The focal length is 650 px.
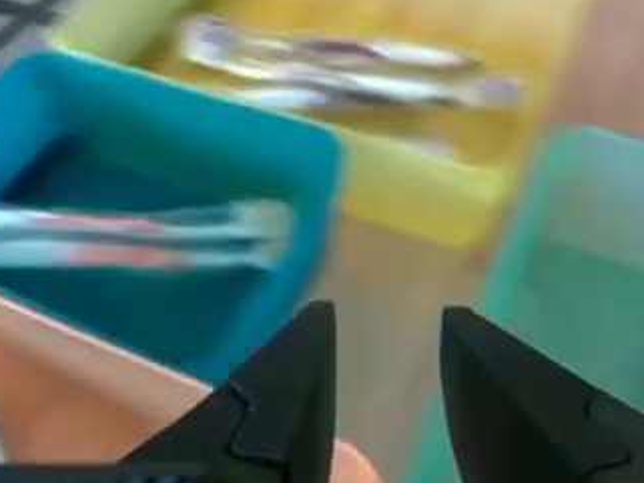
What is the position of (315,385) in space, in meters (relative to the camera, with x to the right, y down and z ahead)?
(-0.001, 0.017, 0.077)

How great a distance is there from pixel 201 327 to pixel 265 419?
9.73 inches

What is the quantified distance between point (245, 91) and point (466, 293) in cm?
18.6

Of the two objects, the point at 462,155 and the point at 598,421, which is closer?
the point at 598,421

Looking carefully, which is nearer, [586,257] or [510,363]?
[510,363]

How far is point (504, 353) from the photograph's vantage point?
8.4 cm

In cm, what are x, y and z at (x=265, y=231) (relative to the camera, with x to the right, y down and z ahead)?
(-2.8, -0.5, 32.1)

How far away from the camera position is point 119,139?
14.24 inches

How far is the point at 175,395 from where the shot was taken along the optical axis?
0.775 ft

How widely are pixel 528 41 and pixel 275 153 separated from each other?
20.4 cm

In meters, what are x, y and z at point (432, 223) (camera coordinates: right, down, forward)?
(0.055, -0.009, 0.321)

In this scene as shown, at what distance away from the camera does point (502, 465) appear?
3.04 inches

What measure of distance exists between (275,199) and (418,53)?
0.483 feet

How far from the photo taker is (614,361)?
0.29 meters

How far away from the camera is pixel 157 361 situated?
29.9cm

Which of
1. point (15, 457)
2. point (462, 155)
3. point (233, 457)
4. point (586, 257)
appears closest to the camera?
point (233, 457)

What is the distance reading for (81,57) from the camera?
33.1 cm

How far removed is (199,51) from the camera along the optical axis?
0.41 m

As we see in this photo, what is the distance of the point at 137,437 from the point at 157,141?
0.15 meters

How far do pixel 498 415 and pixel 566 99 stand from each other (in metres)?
0.35

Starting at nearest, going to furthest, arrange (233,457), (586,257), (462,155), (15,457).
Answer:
(233,457)
(15,457)
(586,257)
(462,155)

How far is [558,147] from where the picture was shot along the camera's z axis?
0.28 m

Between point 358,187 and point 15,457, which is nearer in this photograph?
point 15,457
